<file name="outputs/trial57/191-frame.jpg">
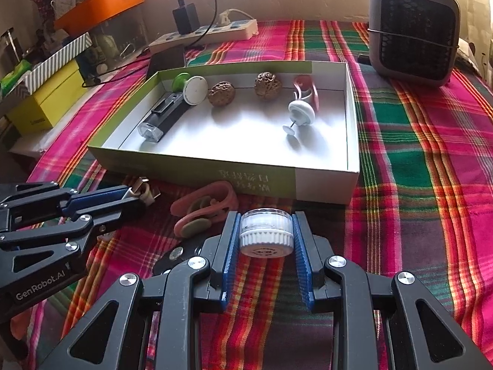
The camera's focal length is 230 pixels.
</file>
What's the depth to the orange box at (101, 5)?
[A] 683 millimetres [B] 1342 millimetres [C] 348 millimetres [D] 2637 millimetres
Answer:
[C]
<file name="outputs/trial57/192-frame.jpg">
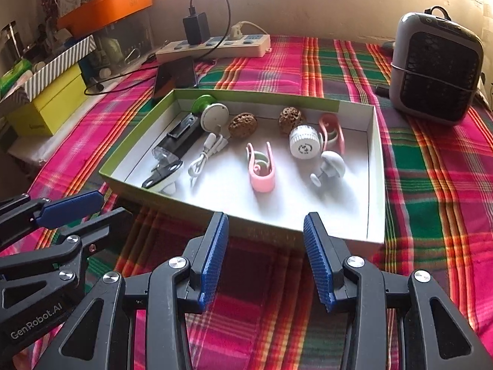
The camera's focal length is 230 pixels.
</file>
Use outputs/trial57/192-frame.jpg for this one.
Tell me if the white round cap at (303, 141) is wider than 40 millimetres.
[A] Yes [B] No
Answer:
[B]
